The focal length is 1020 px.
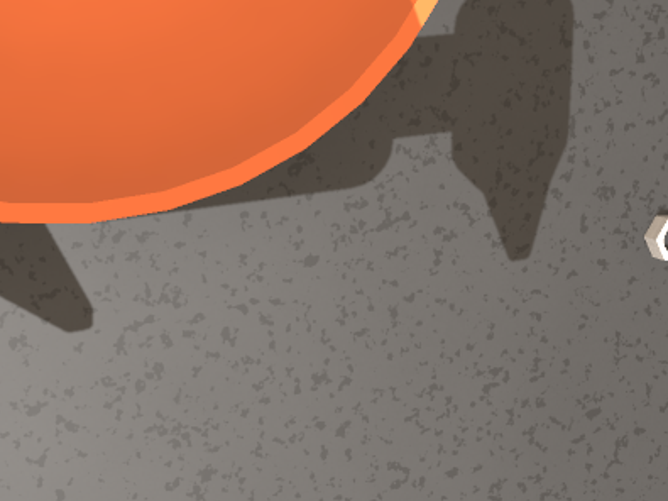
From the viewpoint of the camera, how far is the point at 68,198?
0.155m

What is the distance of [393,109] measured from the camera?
0.210 meters

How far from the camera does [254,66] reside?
0.588 feet

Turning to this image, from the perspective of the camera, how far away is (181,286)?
8.02 inches

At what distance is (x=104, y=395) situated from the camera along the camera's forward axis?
203 mm
